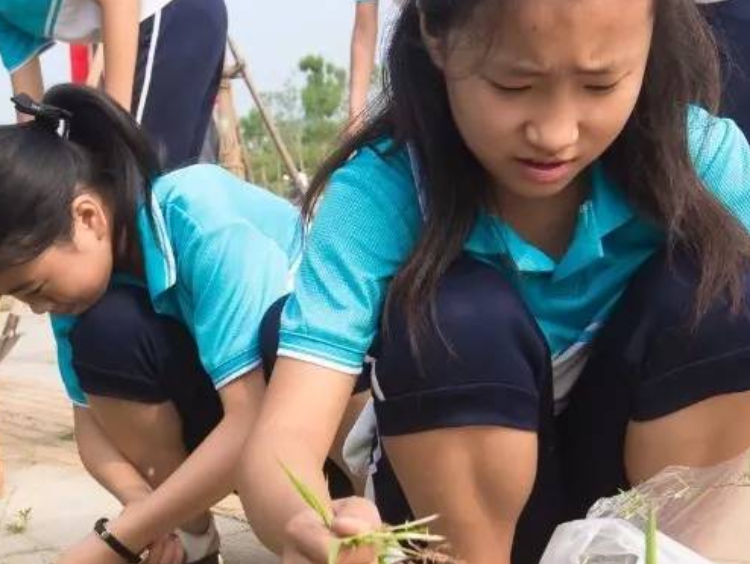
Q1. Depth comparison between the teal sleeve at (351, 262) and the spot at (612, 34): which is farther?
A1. The teal sleeve at (351, 262)

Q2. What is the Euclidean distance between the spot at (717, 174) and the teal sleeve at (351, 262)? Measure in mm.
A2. About 293 mm

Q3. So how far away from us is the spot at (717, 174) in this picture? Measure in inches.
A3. About 48.5 in

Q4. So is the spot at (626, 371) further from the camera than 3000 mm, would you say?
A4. No

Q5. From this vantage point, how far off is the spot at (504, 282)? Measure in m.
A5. About 1.231 m

